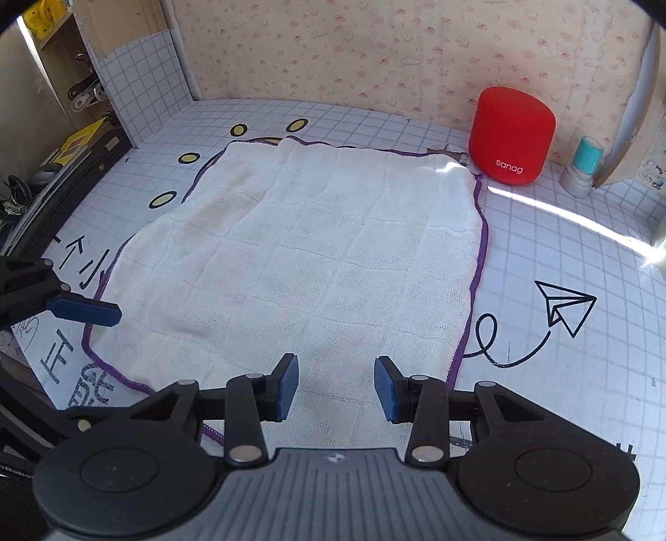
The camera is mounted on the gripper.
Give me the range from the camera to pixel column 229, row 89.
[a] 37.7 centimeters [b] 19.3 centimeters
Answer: [a]
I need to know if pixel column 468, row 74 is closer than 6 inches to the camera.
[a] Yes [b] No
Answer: [b]
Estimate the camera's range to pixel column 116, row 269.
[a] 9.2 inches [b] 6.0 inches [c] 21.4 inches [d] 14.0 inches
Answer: [a]
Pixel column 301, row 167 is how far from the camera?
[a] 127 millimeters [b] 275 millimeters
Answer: [b]
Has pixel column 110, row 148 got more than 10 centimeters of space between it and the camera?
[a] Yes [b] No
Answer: [a]
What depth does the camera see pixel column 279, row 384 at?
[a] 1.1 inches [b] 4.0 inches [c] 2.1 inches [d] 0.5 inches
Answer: [b]
